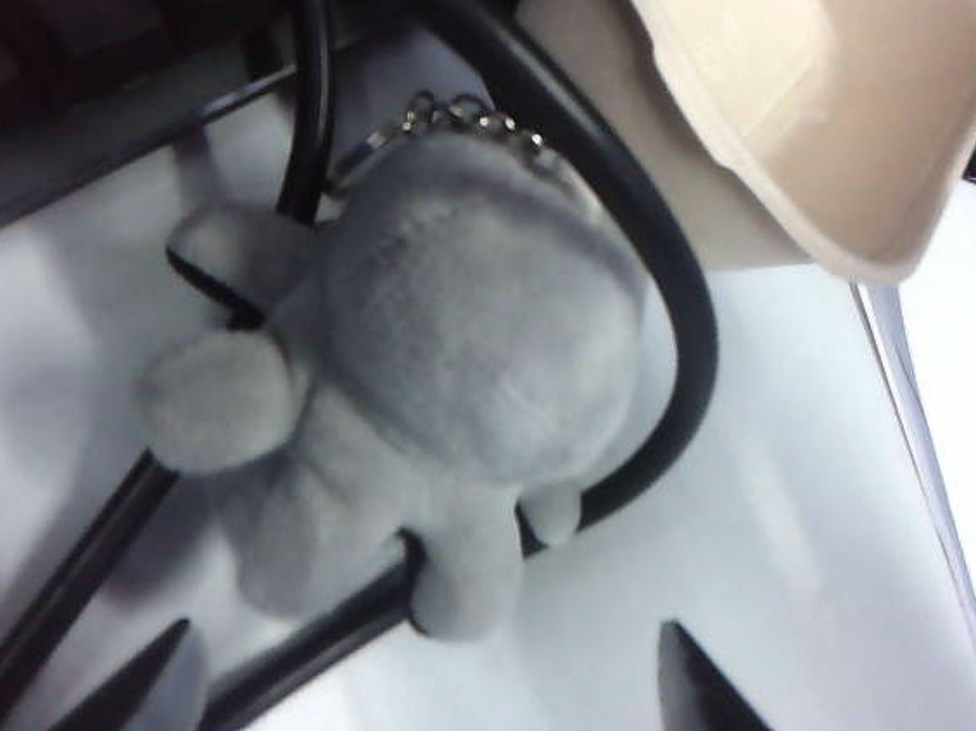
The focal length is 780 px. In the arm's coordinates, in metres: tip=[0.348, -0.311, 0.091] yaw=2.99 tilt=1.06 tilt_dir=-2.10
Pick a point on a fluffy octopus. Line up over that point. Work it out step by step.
Fluffy octopus: pixel (456, 351)
Spot straight below the gripper: (258, 648)
Gap right in the picture ~ -0.001 m
Gap up in the picture ~ 0.035 m
Picture right, in the arm's axes = (cos(yaw), sin(yaw)) = (cos(2.99), sin(2.99)) = (-0.989, 0.151)
Picture up, in the arm's axes = (-sin(yaw), cos(yaw)) = (-0.151, -0.989)
Move = gap right * picture right + gap up * picture up = -0.001 * (-0.989, 0.151) + 0.035 * (-0.151, -0.989) = (-0.004, -0.035) m
New position = tip + move = (0.348, -0.311) + (-0.004, -0.035) = (0.344, -0.346) m
Length of the move = sqrt((-0.004)**2 + (-0.035)**2) = 0.035 m
Already lined up (within 0.02 m)? 0.035 >= 0.02, so no
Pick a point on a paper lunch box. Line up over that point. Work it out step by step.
Paper lunch box: pixel (869, 161)
Spot straight below the gripper: (258, 648)
Gap right in the picture ~ 0.128 m
Gap up in the picture ~ 0.126 m
Picture right, in the arm's axes = (cos(yaw), sin(yaw)) = (cos(2.99), sin(2.99)) = (-0.989, 0.151)
Picture up, in the arm's axes = (-sin(yaw), cos(yaw)) = (-0.151, -0.989)
Move = gap right * picture right + gap up * picture up = 0.128 * (-0.989, 0.151) + 0.126 * (-0.151, -0.989) = (-0.146, -0.105) m
New position = tip + move = (0.348, -0.311) + (-0.146, -0.105) = (0.202, -0.416) m
Length of the move = sqrt((-0.146)**2 + (-0.105)**2) = 0.180 m
Already lined up (within 0.02 m)? 0.180 >= 0.02, so no
